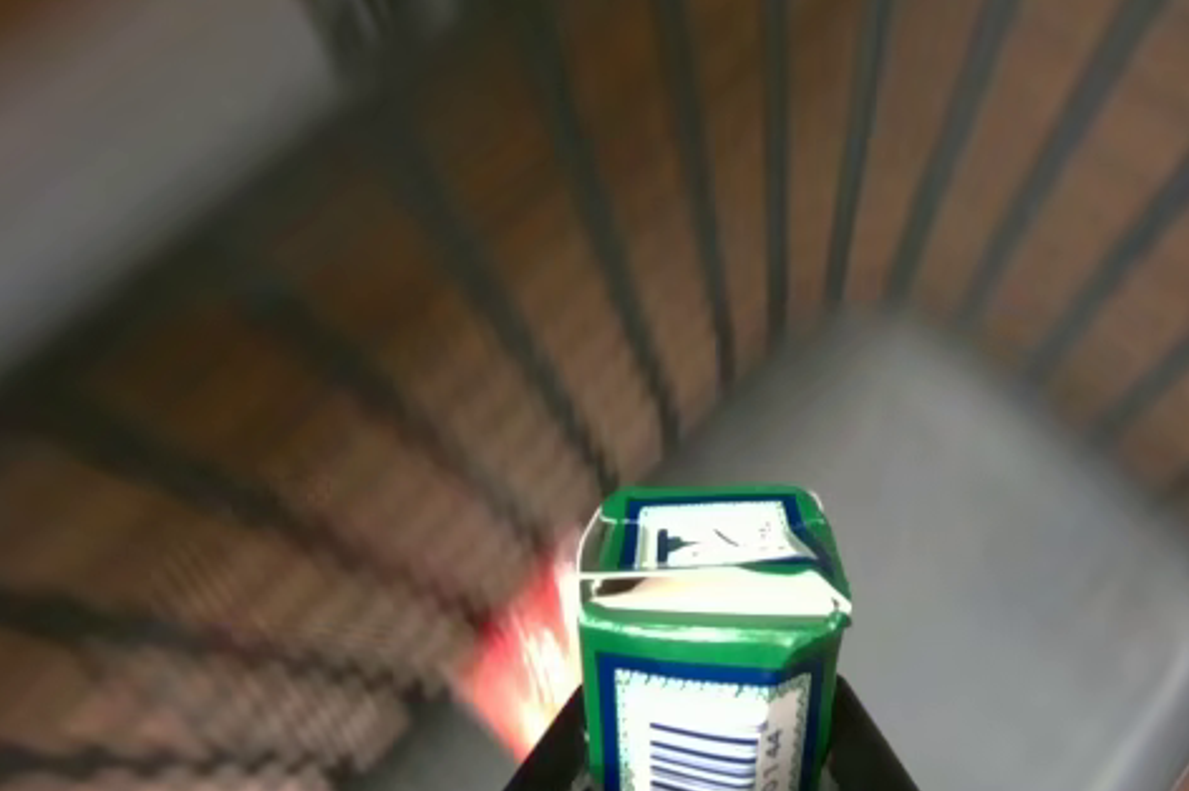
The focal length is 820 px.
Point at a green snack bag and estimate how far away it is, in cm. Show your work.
Pixel: (706, 560)
Opposite edges: (585, 685), (832, 685)
Apparent size = 832 - 585 = 247 px
Physical size ≈ 2.1 cm
Distance = focal length · physical size / apparent size = 820 · 2.1 / 247 = 7.0 cm
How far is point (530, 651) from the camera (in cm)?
31.1
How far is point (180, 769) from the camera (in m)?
0.23
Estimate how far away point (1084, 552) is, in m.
0.34
